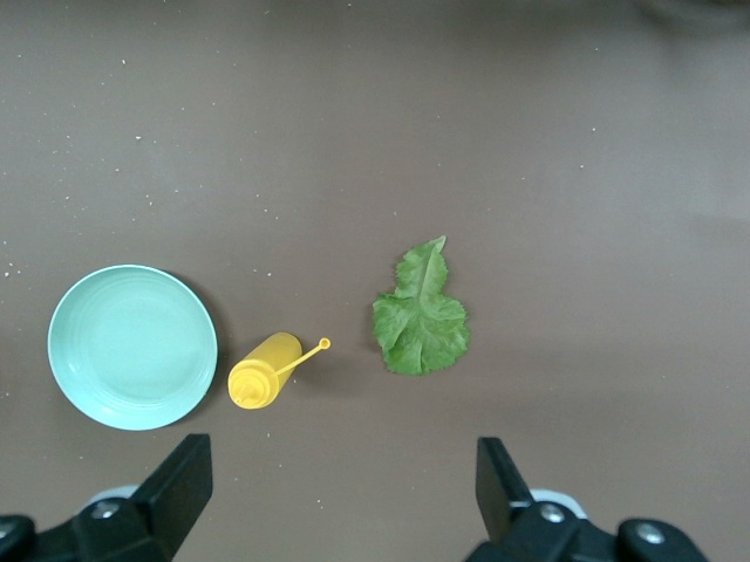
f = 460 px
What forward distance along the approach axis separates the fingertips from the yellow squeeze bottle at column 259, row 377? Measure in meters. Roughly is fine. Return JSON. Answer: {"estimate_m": 0.23}
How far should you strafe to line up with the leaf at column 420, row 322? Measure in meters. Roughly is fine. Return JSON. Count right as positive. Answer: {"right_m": 0.06}
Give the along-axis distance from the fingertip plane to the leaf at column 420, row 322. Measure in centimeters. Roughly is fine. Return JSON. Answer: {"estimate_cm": 37}
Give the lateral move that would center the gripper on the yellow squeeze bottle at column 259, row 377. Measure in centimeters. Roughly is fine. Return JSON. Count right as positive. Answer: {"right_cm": -9}
